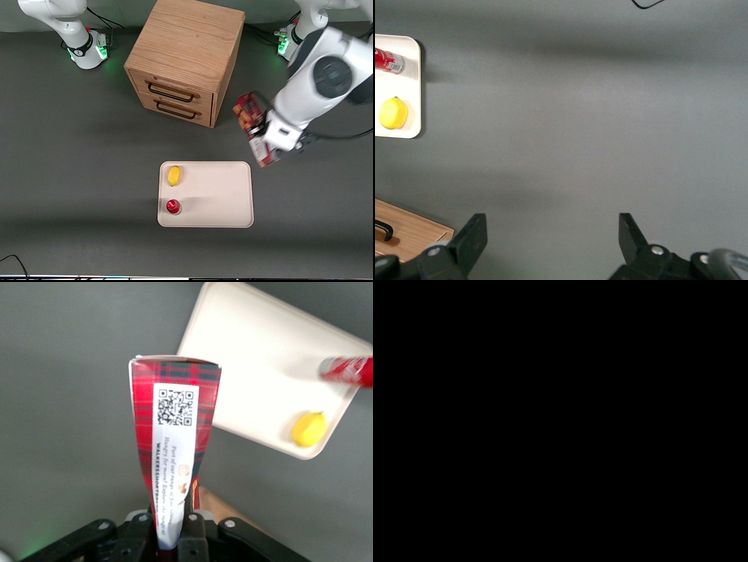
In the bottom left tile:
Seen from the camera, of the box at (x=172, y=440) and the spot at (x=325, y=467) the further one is the spot at (x=325, y=467).
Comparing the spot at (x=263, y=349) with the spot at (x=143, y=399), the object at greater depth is the spot at (x=263, y=349).
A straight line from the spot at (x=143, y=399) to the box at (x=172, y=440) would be 0.02 m long.
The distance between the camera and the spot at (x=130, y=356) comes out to 0.45 m.
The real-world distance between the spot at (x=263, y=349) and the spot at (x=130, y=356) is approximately 0.27 m.
